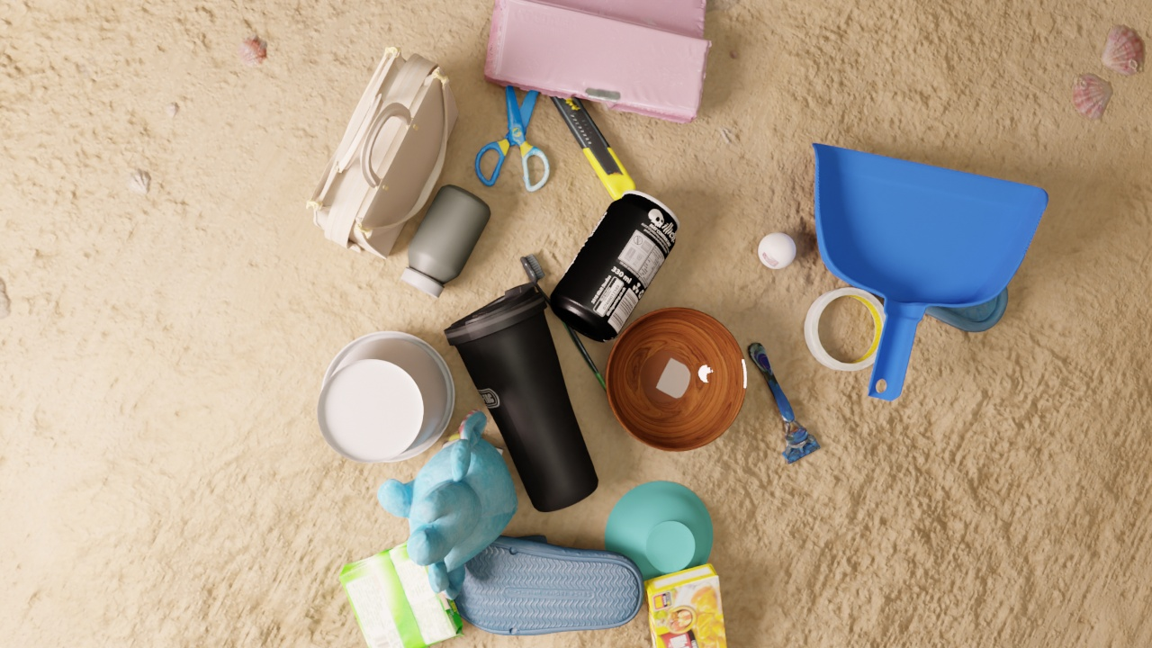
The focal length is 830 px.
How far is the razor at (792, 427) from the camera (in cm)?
91.5
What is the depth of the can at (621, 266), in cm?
85.4
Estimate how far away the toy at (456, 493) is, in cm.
76.2
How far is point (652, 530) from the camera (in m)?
0.855
